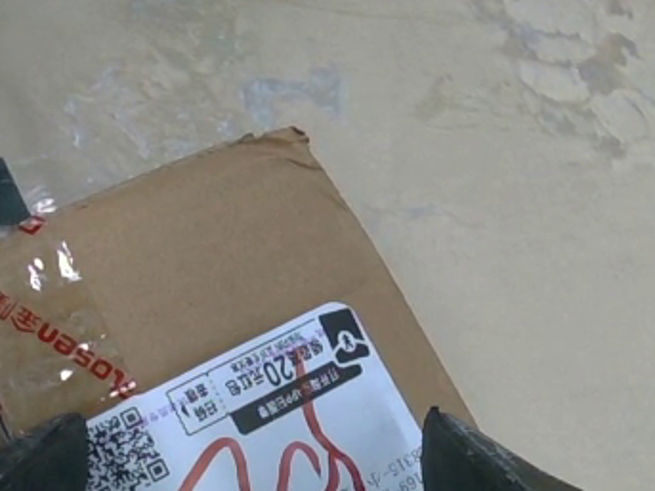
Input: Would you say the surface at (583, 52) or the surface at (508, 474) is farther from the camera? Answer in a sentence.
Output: As for the surface at (583, 52) and the surface at (508, 474), the farther away is the surface at (583, 52).
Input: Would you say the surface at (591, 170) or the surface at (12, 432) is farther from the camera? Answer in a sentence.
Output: As for the surface at (591, 170) and the surface at (12, 432), the farther away is the surface at (591, 170).
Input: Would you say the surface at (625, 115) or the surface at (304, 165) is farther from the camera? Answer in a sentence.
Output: As for the surface at (625, 115) and the surface at (304, 165), the farther away is the surface at (625, 115).
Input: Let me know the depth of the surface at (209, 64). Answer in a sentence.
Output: The camera sees the surface at (209, 64) at a depth of 40.3 centimetres.
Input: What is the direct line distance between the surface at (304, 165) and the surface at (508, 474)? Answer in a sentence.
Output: The estimated distance from the surface at (508, 474) to the surface at (304, 165) is 10.4 centimetres.
